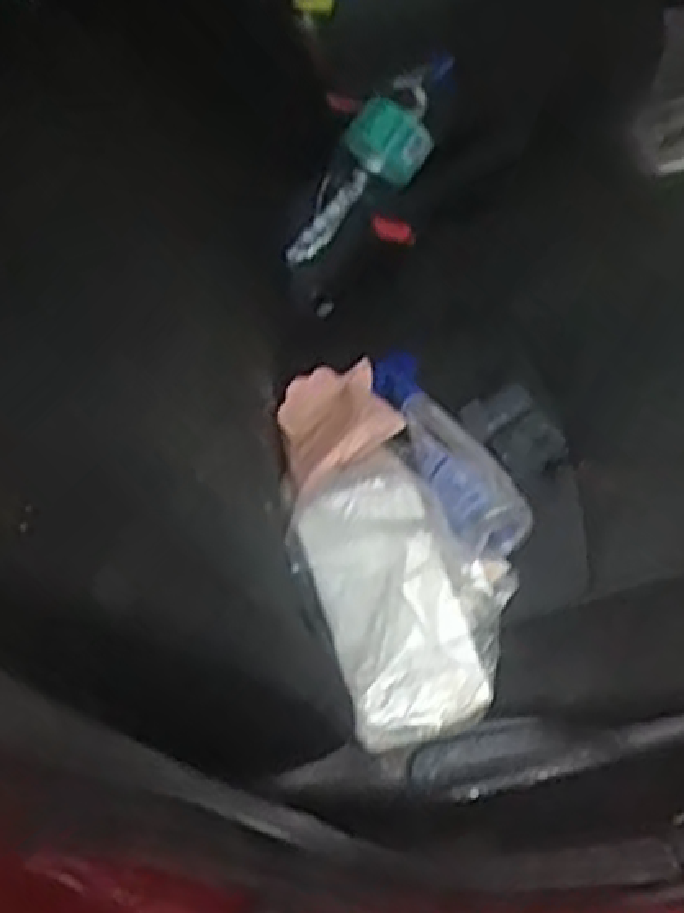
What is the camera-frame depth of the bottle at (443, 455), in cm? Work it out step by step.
Opposite edges: (384, 357), (514, 551)
Physical span across the line of sight: about 20.5 cm
Span in pixels = sqrt((514 - 384)^2 + (551 - 357)^2) = 234 px
Focal length: about 1070 px
Distance from the camera = focal length * physical span / span in pixels = 1070 * 20.5 / 234 = 93.7 cm
